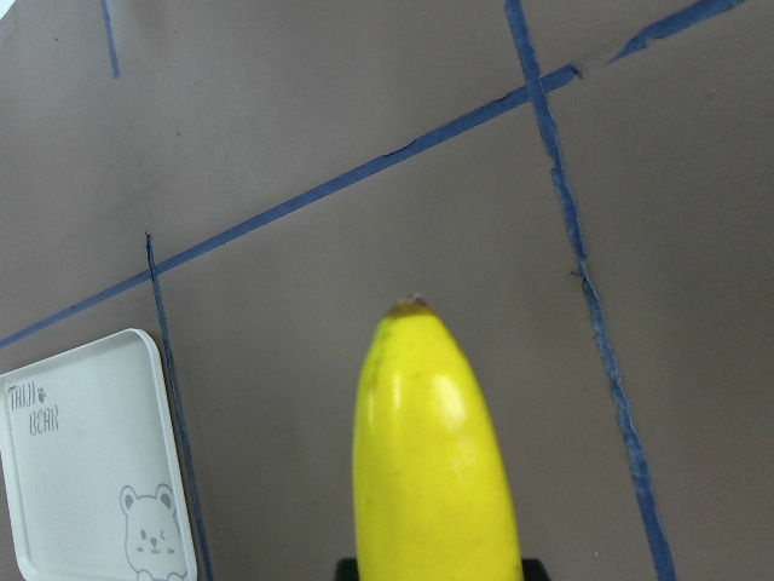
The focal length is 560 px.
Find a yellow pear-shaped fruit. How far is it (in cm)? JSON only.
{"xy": [433, 507], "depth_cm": 12.1}
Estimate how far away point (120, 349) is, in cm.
58.3
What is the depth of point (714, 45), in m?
0.274
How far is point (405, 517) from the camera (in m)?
0.121
